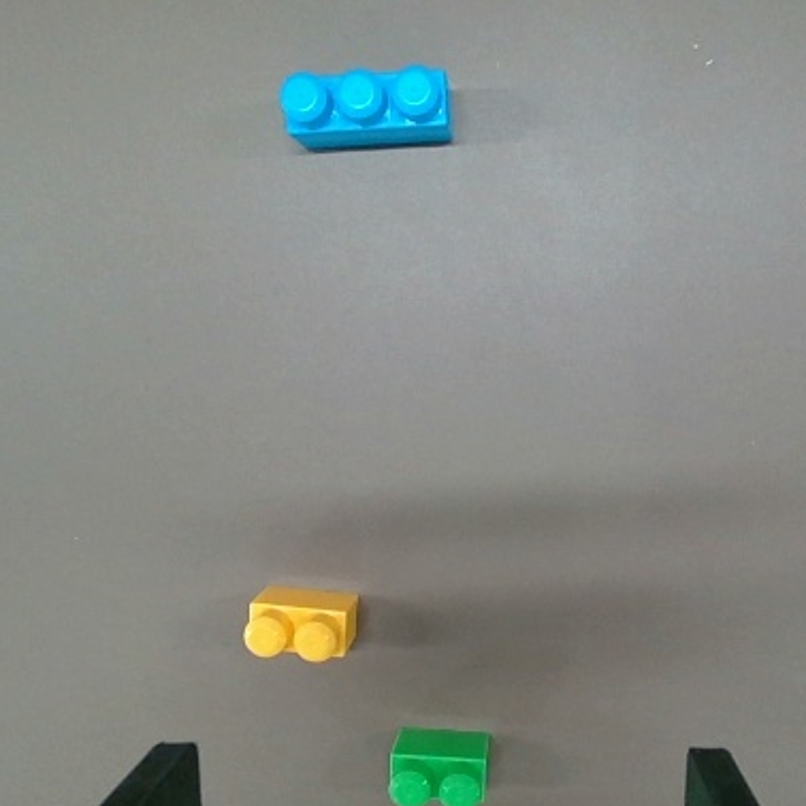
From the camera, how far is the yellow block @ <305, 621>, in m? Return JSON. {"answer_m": 0.517}
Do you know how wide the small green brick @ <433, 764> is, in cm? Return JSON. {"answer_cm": 6.2}
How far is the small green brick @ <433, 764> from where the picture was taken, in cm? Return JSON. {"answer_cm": 53.3}
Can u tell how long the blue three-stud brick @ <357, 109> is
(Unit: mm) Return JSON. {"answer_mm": 92}
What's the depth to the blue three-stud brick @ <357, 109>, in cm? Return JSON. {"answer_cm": 46.0}
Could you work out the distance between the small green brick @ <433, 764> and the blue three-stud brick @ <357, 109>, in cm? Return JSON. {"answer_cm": 40.1}
